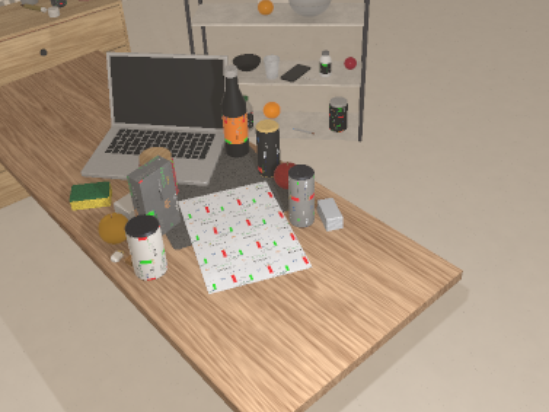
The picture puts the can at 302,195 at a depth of 127 centimetres.
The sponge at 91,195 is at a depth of 139 centimetres.
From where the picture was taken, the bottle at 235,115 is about 146 centimetres away.
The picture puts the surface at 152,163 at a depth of 125 centimetres.
